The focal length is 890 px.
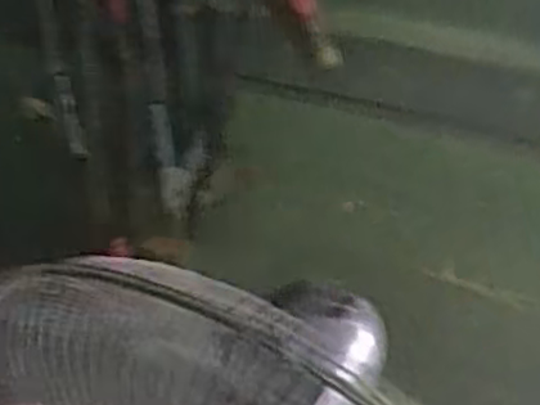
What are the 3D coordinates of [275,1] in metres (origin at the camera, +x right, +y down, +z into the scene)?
(0.007, -0.203, 0.884)

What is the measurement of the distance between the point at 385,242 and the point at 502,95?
9.19 inches

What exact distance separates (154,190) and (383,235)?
0.881 ft

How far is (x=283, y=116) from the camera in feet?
3.220

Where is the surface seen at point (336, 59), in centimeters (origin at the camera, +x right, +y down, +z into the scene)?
(7.0, -14.9, 90.9)

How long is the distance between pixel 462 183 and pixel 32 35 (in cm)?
49.7

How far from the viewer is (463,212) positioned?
990 millimetres

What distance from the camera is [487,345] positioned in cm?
103.8

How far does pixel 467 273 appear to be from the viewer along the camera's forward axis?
1020 mm

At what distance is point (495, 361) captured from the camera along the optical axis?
40.92 inches

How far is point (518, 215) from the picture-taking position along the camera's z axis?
969mm

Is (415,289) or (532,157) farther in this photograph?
(415,289)

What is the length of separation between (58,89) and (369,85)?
0.332m

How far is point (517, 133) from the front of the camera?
0.914m

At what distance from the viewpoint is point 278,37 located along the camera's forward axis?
36.12 inches

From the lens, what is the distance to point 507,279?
39.57 inches

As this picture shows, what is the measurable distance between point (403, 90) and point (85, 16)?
0.341 m

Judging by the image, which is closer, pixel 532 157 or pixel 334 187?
pixel 532 157

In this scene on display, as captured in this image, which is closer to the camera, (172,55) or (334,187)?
(172,55)

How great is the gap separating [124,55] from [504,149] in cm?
41.3

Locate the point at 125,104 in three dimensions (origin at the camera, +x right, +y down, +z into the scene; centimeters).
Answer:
(-15.0, -10.3, 93.4)
